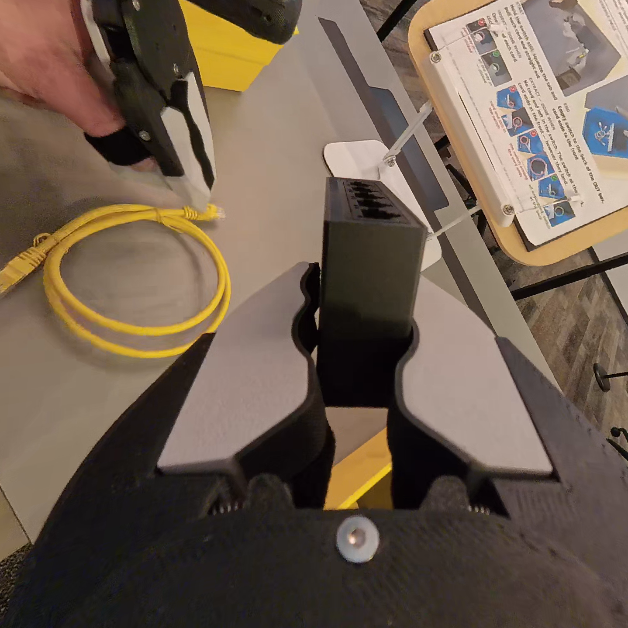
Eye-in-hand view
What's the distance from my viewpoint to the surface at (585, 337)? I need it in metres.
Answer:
~2.863 m
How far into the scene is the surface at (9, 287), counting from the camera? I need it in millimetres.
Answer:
~253 mm
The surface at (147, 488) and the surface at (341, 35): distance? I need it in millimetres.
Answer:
~772 mm
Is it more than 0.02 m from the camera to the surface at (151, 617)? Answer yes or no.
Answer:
yes
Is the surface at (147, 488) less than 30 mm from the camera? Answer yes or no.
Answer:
no
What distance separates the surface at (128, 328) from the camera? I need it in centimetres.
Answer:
~27.4 cm
